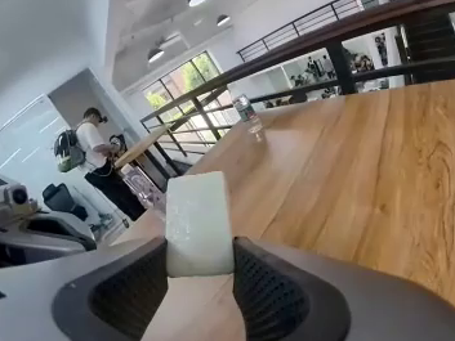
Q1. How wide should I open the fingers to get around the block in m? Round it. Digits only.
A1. 0.04

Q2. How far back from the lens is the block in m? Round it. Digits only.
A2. 0.11

